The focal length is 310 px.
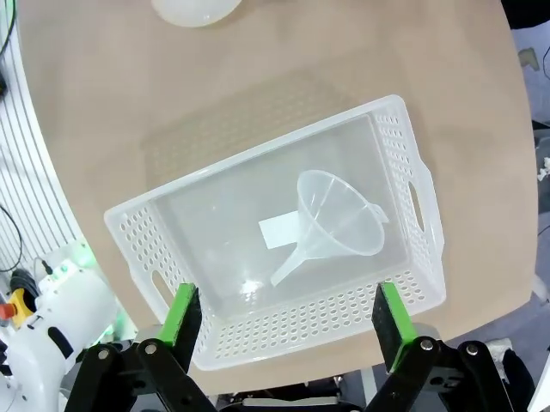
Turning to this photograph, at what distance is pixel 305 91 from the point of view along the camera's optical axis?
0.970 ft

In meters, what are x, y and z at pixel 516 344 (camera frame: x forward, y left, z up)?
(1.443, -1.546, -0.873)

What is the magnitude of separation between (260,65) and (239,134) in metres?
0.075

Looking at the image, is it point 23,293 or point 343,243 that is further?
point 23,293

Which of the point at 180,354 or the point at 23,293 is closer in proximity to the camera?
the point at 180,354

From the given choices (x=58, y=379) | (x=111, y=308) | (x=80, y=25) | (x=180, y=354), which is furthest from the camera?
(x=111, y=308)

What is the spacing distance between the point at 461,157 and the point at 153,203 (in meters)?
0.358

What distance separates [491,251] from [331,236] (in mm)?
223

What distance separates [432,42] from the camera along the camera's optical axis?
0.267m

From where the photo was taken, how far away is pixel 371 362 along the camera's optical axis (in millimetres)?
406

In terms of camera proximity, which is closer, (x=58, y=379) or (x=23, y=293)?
(x=58, y=379)

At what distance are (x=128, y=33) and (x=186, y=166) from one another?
0.170m

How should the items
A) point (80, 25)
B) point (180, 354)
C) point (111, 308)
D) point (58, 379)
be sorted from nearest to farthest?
point (180, 354) → point (80, 25) → point (58, 379) → point (111, 308)

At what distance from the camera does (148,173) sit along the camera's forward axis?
33.2 cm

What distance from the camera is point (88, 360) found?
8.4 cm

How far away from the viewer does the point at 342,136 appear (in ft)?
1.011

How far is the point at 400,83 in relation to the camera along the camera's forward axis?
28.6 centimetres

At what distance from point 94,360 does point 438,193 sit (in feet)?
1.143

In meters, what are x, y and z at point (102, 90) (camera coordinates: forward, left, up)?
(0.302, 0.203, 0.139)

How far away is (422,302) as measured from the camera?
0.287 metres

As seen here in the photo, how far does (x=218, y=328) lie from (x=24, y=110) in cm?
55.6

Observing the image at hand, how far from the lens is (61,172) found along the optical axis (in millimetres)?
337

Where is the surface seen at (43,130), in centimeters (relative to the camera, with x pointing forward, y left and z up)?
(31.9, 31.0, 10.6)
